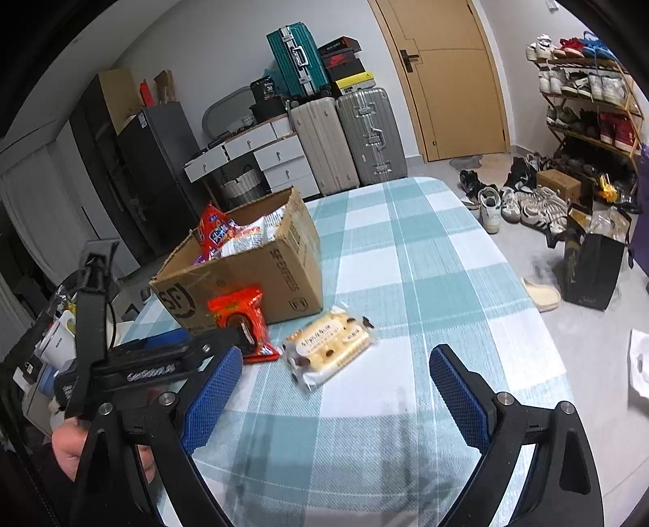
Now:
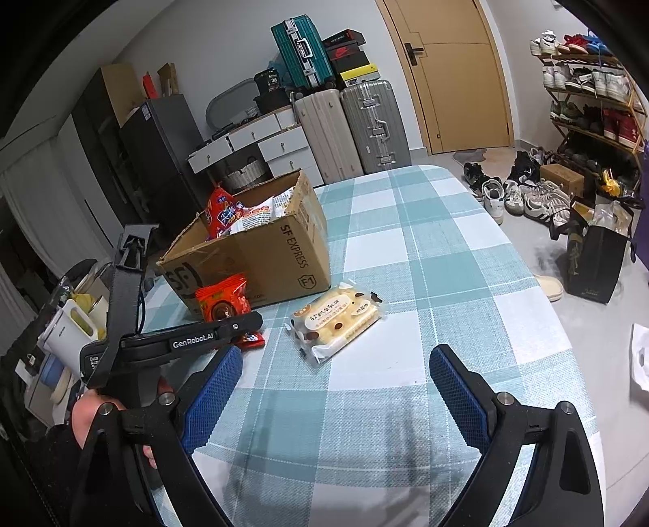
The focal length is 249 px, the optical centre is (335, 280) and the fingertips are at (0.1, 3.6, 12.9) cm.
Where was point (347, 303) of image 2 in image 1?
[339, 329]
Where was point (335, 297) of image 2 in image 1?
[327, 322]
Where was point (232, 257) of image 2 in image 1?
[223, 279]
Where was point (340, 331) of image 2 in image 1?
[331, 358]
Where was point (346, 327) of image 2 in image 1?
[337, 354]
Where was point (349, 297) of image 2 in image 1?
[340, 323]
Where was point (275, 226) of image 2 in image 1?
[265, 250]
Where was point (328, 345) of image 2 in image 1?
[319, 372]
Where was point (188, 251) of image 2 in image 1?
[180, 273]
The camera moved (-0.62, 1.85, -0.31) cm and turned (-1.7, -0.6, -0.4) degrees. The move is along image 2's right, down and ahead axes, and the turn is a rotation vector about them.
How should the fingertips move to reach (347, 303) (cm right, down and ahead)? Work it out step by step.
Match in image 1: (339, 329)
Lens distortion: small
Corrected for the turn = (339, 329) rotated by (1.7, 0.6, 0.4) degrees = (341, 321)
Shift in y = 321 - 303 = 18 px
Pixels from centre = 321 - 280 = 41 px
Depth = (focal length * move down - pixels from centre * move ahead) / shift = (249 * 1.85 - 41 * (-0.31)) / 18 = (460.65 - (-12.71)) / 18 = 473.36 / 18 = 26.3 cm
Right of the camera = (x - centre x) * depth / focal length = (347 - 335) * 26.3 / 249 = 1.3 cm
Down from the camera = (y - centre y) * depth / focal length = (303 - 280) * 26.3 / 249 = 2.4 cm
From the fingertips = (right, down, depth) - fingertips = (1.3, 2.4, 26.3) - (0.1, 3.6, 12.9) = (1.2, -1.2, 13.4) cm
Would the fingertips close on that exact spot? no
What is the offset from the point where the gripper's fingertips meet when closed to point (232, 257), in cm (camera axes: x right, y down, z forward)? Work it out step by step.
Match in image 1: (223, 279)
Lens distortion: too large to triangulate
Estimated depth ~ 27.0 cm
Right of the camera ~ -11.9 cm
Down from the camera ~ -2.7 cm
From the fingertips = (right, down, depth) - fingertips = (-11.9, -2.7, 27.0) - (0.1, 3.6, 12.9) = (-12.0, -6.3, 14.1) cm
Would the fingertips close on that exact spot? no
